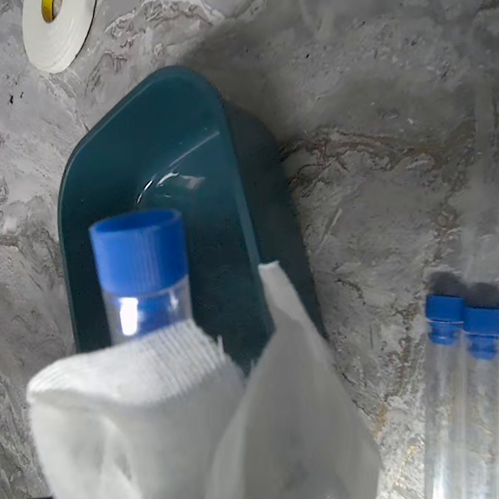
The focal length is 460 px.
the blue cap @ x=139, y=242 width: 0.021m.
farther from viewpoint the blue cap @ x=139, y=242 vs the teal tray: The teal tray.
